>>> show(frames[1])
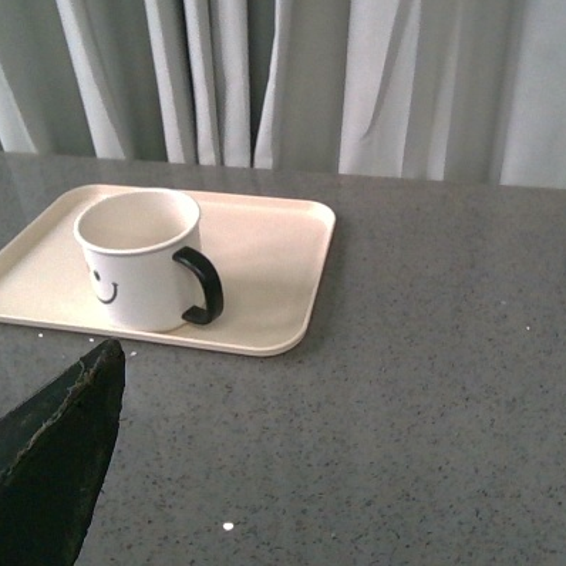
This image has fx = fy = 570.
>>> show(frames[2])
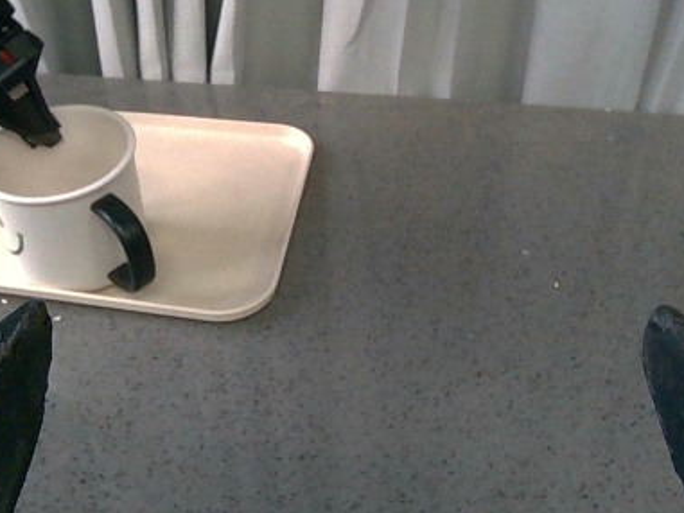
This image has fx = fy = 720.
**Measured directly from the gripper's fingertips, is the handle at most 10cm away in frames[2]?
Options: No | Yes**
No

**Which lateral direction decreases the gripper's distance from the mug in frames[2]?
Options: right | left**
left

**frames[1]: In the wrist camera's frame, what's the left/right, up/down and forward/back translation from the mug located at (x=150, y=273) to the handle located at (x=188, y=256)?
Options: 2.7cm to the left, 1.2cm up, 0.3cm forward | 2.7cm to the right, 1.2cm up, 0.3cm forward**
2.7cm to the right, 1.2cm up, 0.3cm forward

